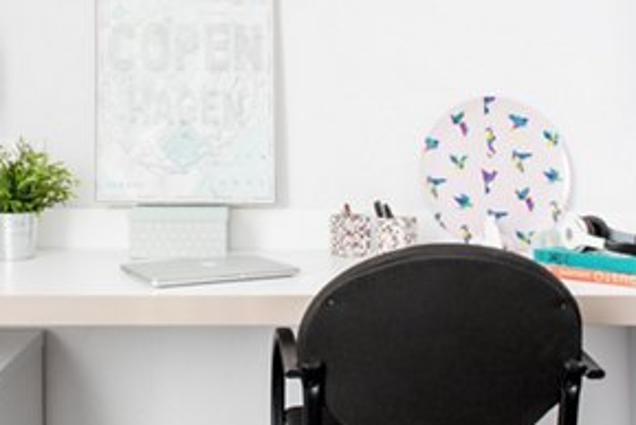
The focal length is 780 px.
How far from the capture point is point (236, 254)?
6.04 ft

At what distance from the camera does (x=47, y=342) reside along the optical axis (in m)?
2.00

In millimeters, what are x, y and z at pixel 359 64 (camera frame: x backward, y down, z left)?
(-1918, -371, -105)

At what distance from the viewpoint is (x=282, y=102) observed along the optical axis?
1.93 m

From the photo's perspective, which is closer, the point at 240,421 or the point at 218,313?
the point at 218,313

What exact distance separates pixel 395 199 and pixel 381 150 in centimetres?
13

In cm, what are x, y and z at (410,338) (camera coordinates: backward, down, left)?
(-110, 17, -13)

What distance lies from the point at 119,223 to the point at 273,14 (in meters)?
0.64

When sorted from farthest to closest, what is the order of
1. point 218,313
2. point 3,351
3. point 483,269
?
1. point 3,351
2. point 218,313
3. point 483,269

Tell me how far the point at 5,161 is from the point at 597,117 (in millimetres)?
1441

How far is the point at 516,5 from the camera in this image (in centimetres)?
190

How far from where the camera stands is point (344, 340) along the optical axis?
112 cm

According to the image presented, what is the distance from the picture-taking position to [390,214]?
1.80 metres

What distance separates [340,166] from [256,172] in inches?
8.3

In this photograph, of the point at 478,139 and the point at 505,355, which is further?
the point at 478,139

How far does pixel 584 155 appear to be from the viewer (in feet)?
6.34

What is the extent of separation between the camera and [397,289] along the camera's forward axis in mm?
1070

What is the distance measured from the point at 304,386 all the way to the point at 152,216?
0.74 m

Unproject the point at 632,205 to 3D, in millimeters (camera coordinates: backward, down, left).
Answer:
(-1941, -18, -792)

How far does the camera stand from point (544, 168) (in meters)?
1.93

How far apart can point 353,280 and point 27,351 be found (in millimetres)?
1049

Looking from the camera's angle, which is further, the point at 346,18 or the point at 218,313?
the point at 346,18

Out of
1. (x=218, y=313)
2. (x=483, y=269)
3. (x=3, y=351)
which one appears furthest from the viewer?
(x=3, y=351)
